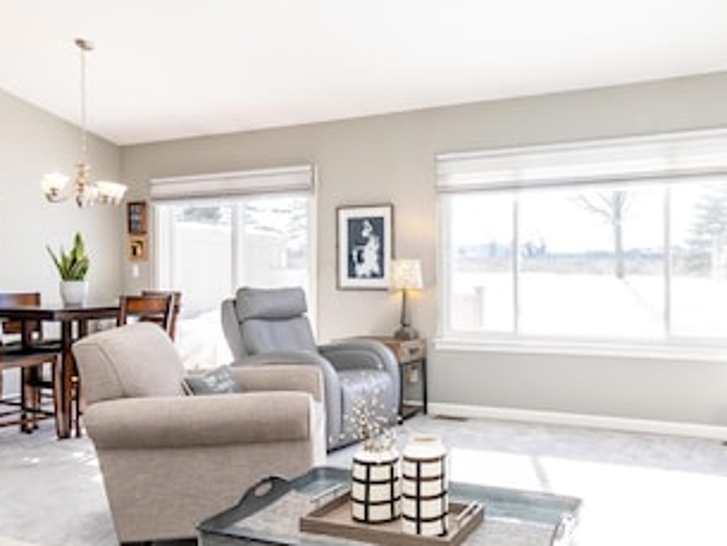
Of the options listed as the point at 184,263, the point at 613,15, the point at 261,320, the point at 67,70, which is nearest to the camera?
the point at 613,15

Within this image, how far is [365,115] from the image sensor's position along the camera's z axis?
216 inches

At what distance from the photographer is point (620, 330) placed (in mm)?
4589

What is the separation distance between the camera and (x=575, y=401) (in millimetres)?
4666

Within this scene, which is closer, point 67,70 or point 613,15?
point 613,15

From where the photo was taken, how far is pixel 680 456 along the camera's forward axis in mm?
3804

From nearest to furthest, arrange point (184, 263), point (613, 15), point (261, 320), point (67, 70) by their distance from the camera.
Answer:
point (613, 15) → point (261, 320) → point (67, 70) → point (184, 263)

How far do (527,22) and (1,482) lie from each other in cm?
365

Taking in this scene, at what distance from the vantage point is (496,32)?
400 centimetres

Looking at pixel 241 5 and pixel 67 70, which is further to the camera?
pixel 67 70

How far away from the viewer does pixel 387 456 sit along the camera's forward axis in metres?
2.00

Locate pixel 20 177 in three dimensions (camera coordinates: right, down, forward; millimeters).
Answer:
(-2733, -784, 6073)

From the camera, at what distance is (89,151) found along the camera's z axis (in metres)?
6.57

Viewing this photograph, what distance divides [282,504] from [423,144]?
138 inches

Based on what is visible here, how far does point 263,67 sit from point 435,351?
7.63 feet

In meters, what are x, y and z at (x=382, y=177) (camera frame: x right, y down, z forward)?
(0.17, -0.74, 5.45)

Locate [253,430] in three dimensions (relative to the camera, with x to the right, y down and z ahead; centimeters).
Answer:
(-39, 57, 270)

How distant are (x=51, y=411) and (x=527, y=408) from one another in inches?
130

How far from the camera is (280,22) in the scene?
13.9ft

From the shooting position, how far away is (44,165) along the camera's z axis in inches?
245

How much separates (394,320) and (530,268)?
112 centimetres

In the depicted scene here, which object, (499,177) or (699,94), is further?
(499,177)

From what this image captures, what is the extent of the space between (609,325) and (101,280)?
4509 mm
